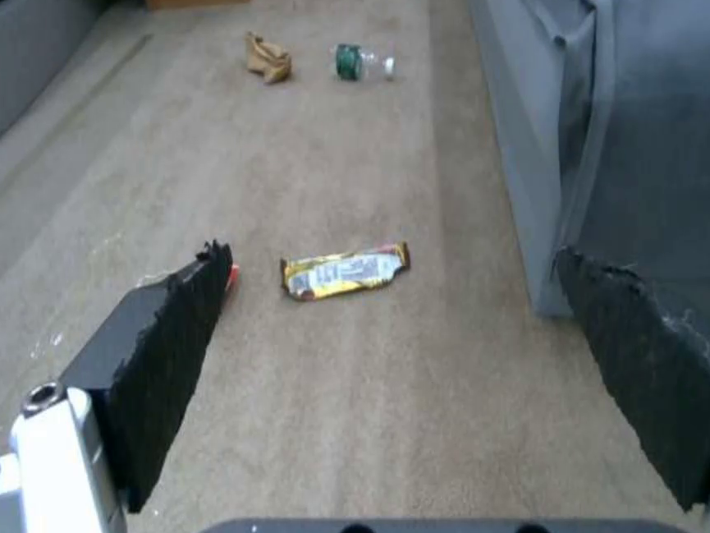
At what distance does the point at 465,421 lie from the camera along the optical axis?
0.48 meters

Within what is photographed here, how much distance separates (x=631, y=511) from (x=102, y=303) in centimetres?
75.5

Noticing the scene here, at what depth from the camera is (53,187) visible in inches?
34.56

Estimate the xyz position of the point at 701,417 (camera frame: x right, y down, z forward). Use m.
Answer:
(0.066, 0.022, 0.075)

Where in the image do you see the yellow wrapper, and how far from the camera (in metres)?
[345,271], 0.629 metres

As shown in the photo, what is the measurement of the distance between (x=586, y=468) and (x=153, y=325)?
489mm

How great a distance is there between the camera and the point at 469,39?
111.5 cm

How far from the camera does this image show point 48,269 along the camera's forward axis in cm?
72.0

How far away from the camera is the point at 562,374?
0.50 meters

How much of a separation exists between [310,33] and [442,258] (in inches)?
34.23

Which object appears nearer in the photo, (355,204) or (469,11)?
(355,204)

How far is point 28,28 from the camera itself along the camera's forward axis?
1132mm

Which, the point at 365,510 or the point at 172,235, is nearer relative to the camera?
the point at 365,510

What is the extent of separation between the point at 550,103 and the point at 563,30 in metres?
0.05

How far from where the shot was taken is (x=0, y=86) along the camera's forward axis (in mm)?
1039

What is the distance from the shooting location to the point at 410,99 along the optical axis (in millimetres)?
945

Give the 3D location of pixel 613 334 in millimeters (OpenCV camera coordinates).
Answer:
(65, 13, 98)

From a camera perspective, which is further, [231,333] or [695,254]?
[231,333]
